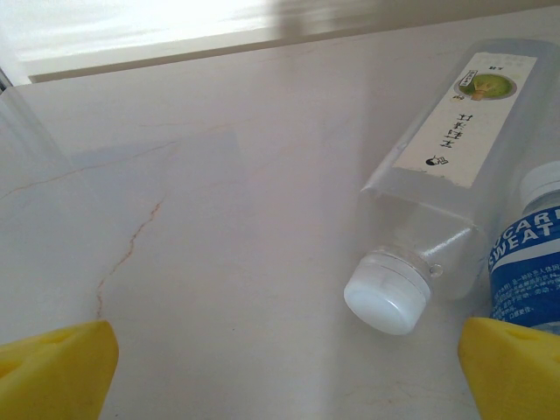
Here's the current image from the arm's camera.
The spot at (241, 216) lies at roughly 21.6cm from the camera.
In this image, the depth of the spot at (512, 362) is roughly 7.3cm.
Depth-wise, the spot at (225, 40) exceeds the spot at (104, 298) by 22.3cm.
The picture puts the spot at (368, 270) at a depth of 13.5cm.
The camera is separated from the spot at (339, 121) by 27.6cm.
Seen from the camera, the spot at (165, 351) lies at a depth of 16.3cm.
